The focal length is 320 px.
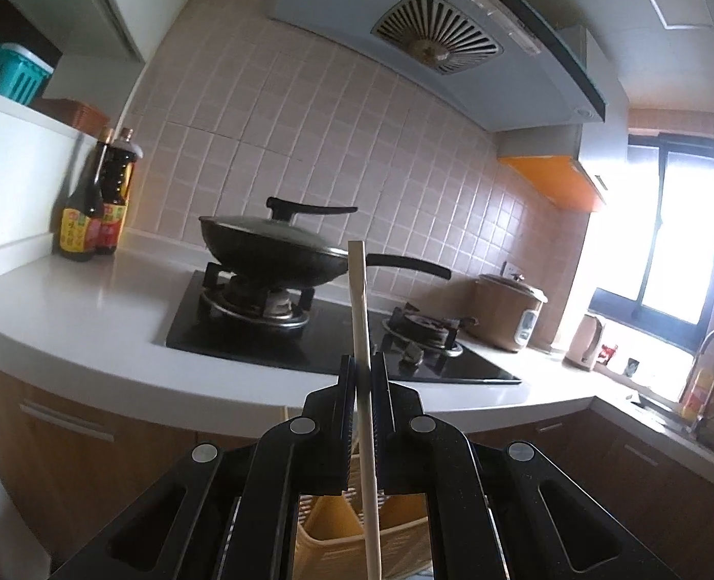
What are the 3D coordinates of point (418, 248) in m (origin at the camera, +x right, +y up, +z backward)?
(0.207, 0.143, -1.050)

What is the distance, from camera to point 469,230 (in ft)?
3.675

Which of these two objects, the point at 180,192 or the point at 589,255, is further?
the point at 589,255

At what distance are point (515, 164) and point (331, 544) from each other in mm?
1305

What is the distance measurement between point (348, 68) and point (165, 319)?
0.851 m

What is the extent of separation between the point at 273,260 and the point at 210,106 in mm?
555

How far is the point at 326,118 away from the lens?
2.659 feet

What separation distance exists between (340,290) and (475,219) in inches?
23.35

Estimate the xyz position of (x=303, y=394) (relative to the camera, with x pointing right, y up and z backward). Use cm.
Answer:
(-6.4, -12.4, -35.7)

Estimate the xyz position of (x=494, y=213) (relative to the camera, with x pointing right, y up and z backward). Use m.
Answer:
(0.550, 0.306, -1.151)

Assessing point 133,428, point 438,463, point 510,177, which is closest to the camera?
point 438,463

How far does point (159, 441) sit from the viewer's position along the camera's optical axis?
276 millimetres

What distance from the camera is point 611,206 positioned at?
39.25 inches

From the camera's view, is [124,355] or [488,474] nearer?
[488,474]

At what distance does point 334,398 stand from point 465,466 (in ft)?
0.148

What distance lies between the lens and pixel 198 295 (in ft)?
1.776

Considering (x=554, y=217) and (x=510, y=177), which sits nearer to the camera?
(x=510, y=177)

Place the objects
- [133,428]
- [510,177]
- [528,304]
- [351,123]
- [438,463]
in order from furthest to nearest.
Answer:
[510,177] > [528,304] > [351,123] > [133,428] > [438,463]

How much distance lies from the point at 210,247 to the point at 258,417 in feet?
1.044

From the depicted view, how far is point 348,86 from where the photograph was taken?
0.803m

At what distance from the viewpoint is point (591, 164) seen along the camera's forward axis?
31.81 inches

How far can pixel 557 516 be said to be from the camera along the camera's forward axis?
0.047 meters

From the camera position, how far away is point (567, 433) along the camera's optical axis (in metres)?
0.740
